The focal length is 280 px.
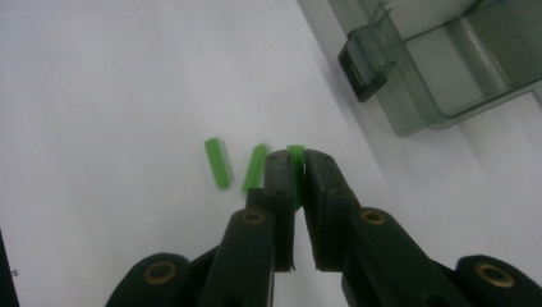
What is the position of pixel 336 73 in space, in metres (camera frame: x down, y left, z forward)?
(-0.042, -0.035, 0.145)

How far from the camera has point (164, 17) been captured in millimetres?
153

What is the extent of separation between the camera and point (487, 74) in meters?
0.143

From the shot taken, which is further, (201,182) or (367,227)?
(201,182)

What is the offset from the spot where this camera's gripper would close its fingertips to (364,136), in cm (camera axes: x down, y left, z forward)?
(-1.5, -3.9, 2.8)

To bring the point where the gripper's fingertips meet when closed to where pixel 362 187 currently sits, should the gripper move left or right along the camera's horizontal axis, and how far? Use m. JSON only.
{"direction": "right", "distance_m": 0.037}

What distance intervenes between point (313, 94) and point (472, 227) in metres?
0.101

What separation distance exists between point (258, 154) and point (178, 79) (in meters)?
0.059

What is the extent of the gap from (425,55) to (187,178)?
0.455 feet

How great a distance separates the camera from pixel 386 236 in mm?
61

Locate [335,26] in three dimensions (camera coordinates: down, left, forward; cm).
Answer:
(-6.8, -3.5, 14.9)

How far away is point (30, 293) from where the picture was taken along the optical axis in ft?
0.439

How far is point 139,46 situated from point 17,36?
0.070 meters

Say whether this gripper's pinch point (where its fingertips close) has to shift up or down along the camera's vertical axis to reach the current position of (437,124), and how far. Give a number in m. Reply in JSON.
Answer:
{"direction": "up", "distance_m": 0.017}

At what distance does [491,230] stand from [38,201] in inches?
8.85

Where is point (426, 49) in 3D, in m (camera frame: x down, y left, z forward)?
(-0.055, -0.082, 0.145)

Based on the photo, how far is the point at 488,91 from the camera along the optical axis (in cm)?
14.2

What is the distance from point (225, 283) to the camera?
49 mm

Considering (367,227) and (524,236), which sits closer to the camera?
(367,227)

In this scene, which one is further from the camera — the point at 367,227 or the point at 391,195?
the point at 391,195

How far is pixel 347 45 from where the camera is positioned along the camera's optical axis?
0.405 feet

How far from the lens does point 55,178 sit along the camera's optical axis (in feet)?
0.464

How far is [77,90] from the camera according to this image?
14.8 cm

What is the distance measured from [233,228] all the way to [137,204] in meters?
0.095

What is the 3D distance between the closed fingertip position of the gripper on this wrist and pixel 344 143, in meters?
0.041
